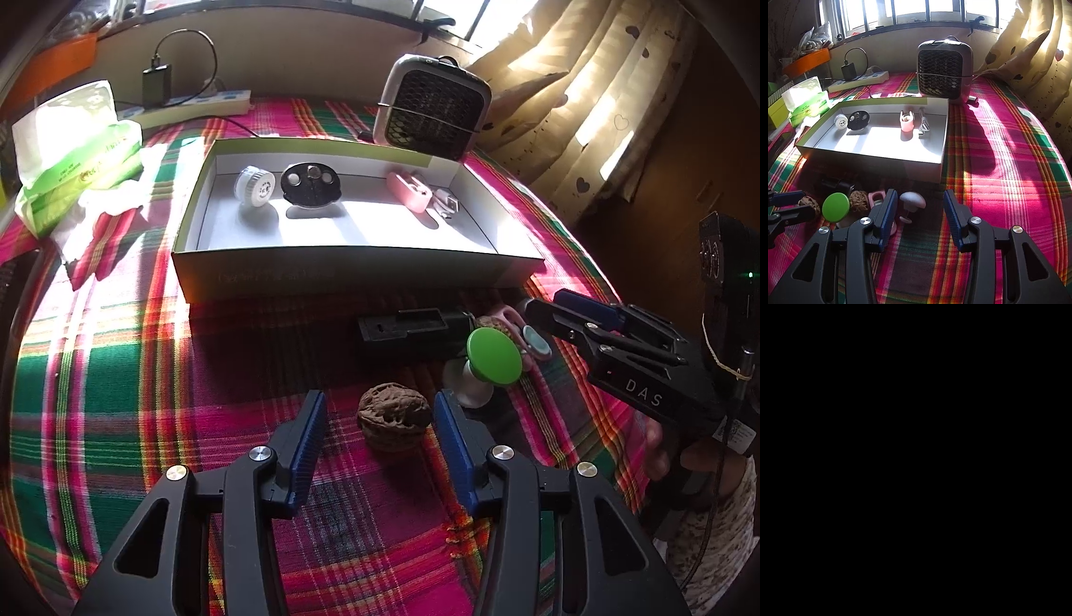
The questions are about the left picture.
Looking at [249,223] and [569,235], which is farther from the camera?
[569,235]

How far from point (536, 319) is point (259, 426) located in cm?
16.9

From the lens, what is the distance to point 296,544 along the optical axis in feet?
0.291

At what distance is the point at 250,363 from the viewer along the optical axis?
129 mm

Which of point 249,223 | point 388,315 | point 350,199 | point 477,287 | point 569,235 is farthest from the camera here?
point 569,235

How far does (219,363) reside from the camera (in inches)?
4.85

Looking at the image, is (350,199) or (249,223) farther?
(350,199)

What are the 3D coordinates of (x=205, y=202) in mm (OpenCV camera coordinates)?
(-126, -87, 172)

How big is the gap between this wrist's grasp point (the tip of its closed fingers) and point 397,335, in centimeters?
3.0

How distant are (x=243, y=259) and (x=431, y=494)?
137mm

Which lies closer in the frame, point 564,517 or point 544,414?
point 564,517

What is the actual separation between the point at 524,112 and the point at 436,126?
1.376 ft

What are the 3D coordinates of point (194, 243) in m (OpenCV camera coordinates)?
(-0.110, -0.046, 0.144)

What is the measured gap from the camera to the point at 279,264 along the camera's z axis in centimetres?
13.1

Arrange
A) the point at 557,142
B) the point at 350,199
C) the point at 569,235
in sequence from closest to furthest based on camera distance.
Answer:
the point at 350,199, the point at 569,235, the point at 557,142

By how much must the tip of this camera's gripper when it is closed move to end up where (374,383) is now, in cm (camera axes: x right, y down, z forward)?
(-0.3, -0.5, 1.1)

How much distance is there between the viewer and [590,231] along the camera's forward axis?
79.3 cm

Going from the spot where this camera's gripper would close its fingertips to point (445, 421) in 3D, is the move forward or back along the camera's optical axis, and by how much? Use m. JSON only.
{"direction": "back", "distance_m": 0.033}

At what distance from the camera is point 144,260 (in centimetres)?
13.8

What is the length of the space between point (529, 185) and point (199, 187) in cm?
78.3

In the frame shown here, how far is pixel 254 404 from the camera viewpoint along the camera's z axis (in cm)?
11.9

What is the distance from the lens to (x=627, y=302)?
72.8 centimetres

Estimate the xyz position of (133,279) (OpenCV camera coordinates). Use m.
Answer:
(-0.150, -0.026, 0.130)

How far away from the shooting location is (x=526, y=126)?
0.494 m

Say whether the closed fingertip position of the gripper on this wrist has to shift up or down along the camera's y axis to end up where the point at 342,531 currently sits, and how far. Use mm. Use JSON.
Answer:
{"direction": "down", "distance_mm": 51}

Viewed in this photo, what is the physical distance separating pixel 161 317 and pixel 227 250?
58 mm

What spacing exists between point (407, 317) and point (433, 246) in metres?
0.098
